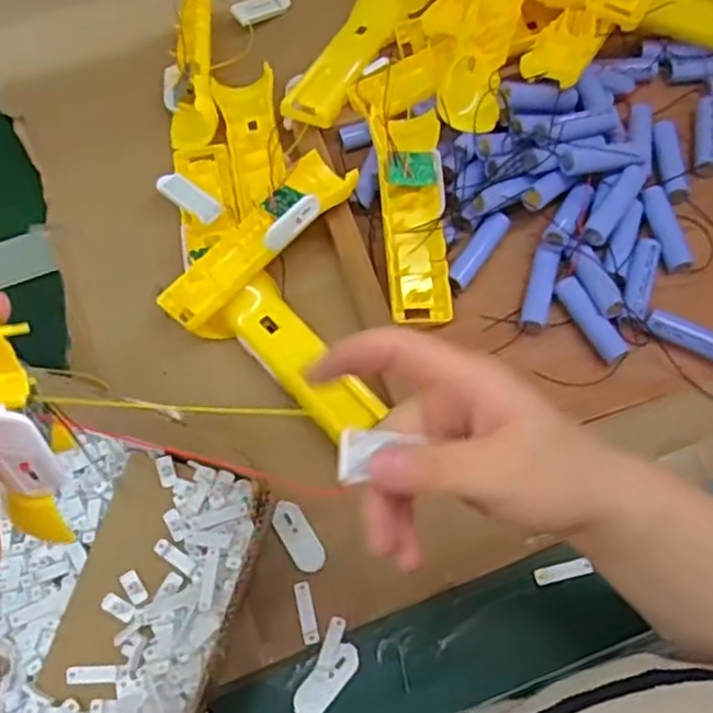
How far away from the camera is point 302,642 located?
0.453m

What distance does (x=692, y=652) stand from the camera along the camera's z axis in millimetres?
357

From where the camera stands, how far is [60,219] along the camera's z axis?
57.7 centimetres

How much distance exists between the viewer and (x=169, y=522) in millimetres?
459

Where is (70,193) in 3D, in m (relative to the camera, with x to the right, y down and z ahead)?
(-0.234, -0.133, 0.587)

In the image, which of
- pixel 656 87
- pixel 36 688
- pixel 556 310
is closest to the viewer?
pixel 36 688

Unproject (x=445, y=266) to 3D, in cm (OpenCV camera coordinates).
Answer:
(6.3, -6.4, 50.8)

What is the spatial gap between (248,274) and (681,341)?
298mm

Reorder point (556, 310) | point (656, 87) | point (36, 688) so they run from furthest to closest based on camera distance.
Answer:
1. point (656, 87)
2. point (556, 310)
3. point (36, 688)

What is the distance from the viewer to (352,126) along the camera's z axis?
0.565m

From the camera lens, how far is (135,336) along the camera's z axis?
1.775 feet

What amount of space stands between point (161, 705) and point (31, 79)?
52.8 centimetres

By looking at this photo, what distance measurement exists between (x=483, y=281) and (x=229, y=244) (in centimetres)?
18.5

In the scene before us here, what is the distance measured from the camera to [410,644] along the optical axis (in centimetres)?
45.5

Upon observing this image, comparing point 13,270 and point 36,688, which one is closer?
point 36,688

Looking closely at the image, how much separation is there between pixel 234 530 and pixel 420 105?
334mm

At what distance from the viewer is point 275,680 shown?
45.2cm

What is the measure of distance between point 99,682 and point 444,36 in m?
0.509

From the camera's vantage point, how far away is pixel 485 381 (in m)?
0.289

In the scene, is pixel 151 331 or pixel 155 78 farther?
pixel 155 78

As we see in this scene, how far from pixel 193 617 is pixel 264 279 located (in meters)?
0.231

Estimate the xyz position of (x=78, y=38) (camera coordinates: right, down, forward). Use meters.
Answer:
(-0.252, -0.288, 0.650)
